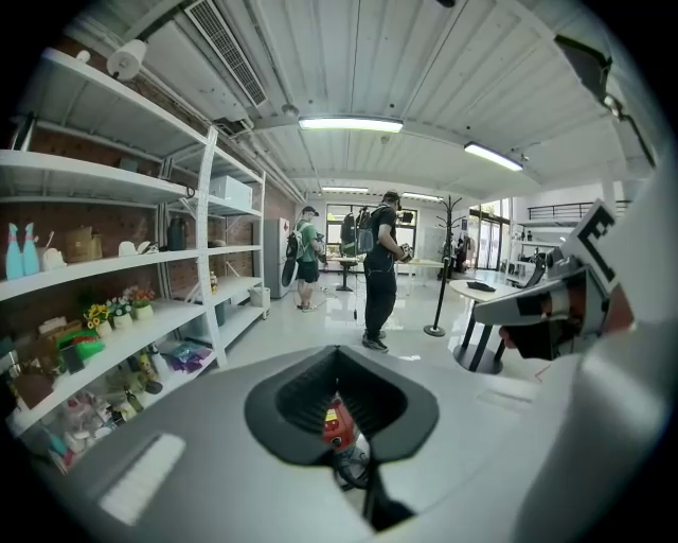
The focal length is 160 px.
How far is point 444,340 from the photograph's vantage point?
160.0cm

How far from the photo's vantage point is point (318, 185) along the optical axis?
13.792 ft

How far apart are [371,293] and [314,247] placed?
44.36 inches

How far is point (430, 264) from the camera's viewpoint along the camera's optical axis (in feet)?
10.629

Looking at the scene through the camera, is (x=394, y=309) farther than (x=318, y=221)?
No

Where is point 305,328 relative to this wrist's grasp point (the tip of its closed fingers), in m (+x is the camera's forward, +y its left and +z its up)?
(1.793, 0.423, -0.600)

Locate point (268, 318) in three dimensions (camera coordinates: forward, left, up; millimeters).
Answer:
(2061, 971, -596)

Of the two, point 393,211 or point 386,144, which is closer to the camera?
point 393,211

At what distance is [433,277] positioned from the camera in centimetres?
502.2

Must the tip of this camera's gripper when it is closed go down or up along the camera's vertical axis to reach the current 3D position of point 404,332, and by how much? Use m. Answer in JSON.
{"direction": "down", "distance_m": 0.652}

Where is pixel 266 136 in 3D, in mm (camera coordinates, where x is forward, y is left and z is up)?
(1993, 1185, 2264)

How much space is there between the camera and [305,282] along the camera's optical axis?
7.728 ft

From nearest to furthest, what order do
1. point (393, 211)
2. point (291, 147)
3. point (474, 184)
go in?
point (393, 211) < point (291, 147) < point (474, 184)

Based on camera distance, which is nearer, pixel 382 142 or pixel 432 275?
pixel 382 142

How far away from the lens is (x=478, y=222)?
442.1cm

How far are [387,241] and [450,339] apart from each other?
144.1 centimetres

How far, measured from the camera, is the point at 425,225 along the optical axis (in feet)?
15.898

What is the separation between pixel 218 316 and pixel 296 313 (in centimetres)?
110.5

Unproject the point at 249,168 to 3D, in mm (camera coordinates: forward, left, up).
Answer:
(2315, 1590, 1901)

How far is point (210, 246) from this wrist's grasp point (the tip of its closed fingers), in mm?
1470

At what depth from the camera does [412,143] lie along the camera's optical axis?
206.9 centimetres

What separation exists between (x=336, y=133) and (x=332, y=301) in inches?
110.98

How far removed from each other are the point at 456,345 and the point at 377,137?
3.112 meters

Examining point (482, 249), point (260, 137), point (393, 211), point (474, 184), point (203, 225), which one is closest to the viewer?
point (203, 225)

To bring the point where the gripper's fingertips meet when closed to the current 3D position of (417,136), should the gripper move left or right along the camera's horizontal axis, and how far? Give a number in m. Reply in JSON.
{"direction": "right", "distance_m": 1.004}

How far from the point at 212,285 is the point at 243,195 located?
3.088ft

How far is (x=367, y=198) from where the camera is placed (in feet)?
15.650
